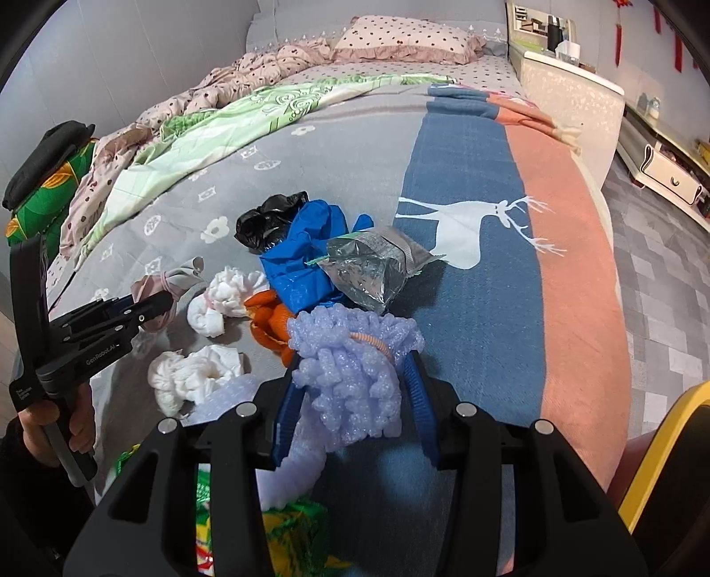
camera proximity the spot at (160, 113) vs the spot at (384, 408):
spot at (384, 408)
measured depth of the spot at (258, 320) (inches):
7.3
the spot at (225, 310) distance from lens (inches):
8.1
the spot at (186, 142) compared to the spot at (358, 273), nearer:
spot at (358, 273)
depth at the spot at (350, 353) (inches):
4.1
d(the spot at (160, 113), the spot at (358, 273)) (inches):
52.3
Euclidean the spot at (225, 310)–the spot at (186, 142) (inches):
25.4
